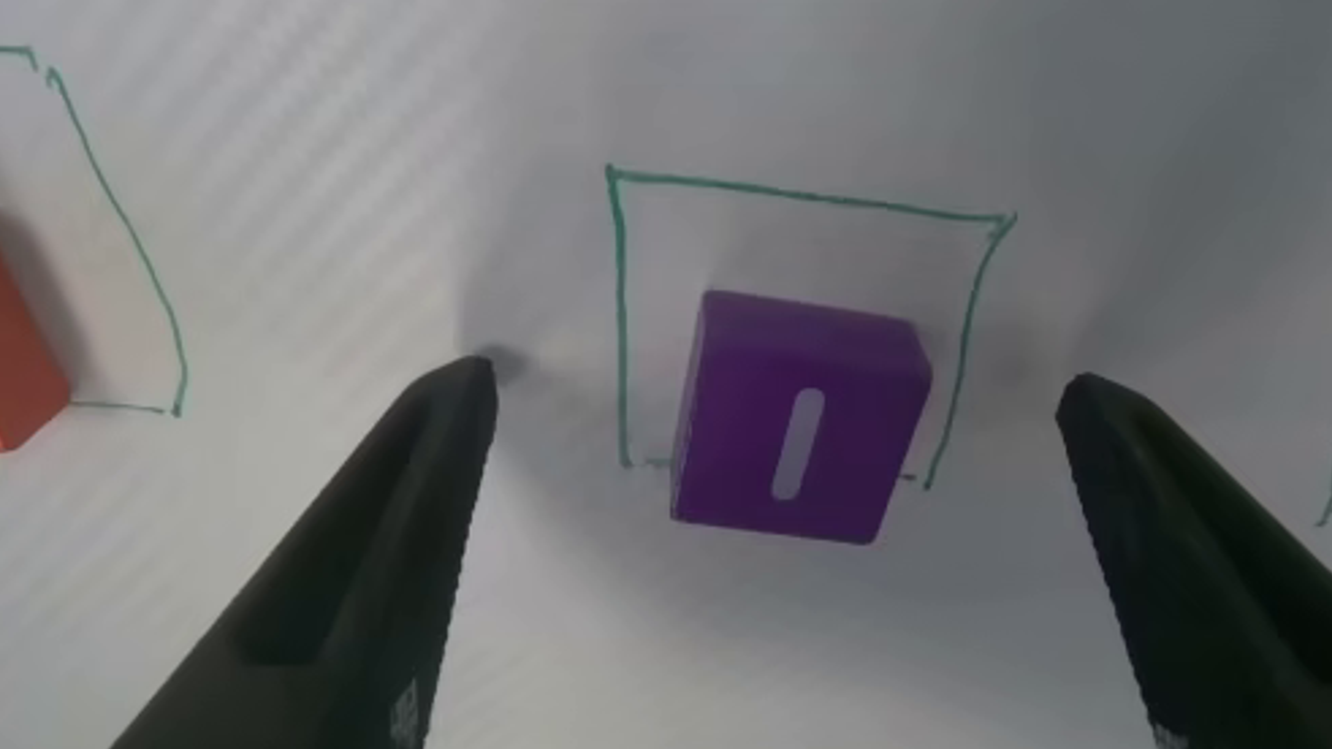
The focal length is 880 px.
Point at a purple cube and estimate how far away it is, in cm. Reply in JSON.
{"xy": [807, 392], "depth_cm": 11.2}
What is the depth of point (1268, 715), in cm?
8.0
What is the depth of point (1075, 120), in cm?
10.9
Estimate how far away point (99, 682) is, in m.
0.162
